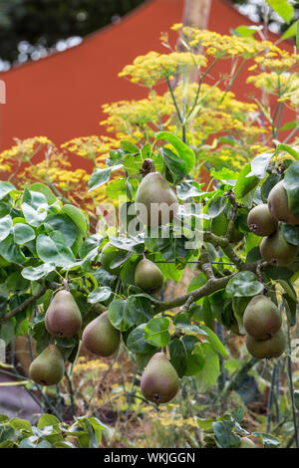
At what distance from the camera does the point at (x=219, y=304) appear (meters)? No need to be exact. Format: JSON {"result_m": 1.6}
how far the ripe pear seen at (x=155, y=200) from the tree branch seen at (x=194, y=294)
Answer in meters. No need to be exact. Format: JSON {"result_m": 0.2}
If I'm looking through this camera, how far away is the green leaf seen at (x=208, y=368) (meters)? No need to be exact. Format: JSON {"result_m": 1.5}
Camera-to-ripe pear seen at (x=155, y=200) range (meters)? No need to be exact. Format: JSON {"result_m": 1.4}
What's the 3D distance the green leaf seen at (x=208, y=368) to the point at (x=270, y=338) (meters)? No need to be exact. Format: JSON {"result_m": 0.2}
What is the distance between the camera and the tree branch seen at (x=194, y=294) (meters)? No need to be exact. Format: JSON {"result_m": 1.5}
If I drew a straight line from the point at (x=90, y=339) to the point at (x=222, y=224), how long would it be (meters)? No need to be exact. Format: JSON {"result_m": 0.3}
